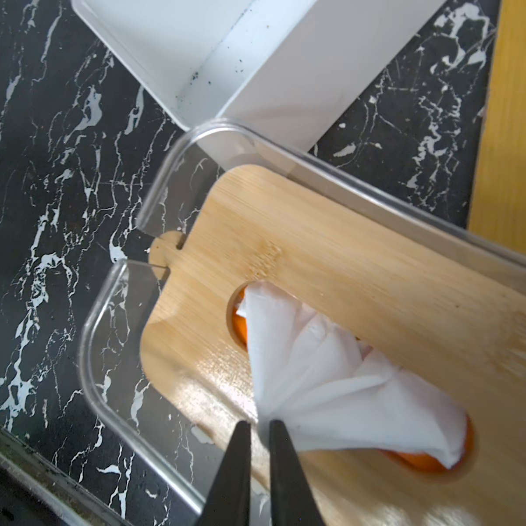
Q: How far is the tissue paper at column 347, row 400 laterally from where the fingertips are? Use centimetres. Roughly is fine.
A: 3 cm right
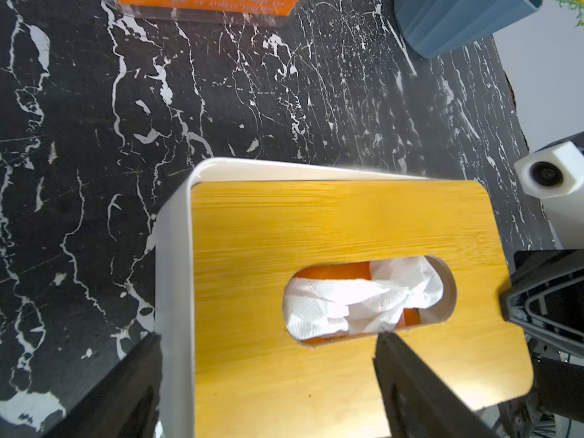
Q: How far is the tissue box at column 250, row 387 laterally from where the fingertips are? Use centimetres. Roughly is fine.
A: 1 cm left
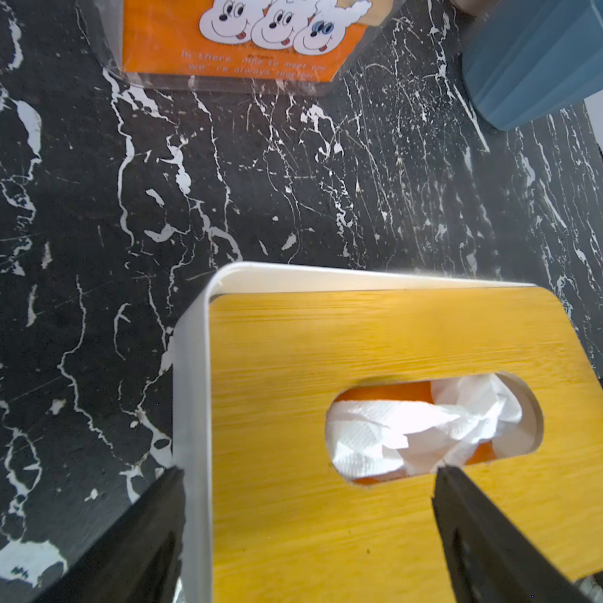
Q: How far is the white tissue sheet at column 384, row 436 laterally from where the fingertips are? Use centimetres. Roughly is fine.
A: 3 cm right
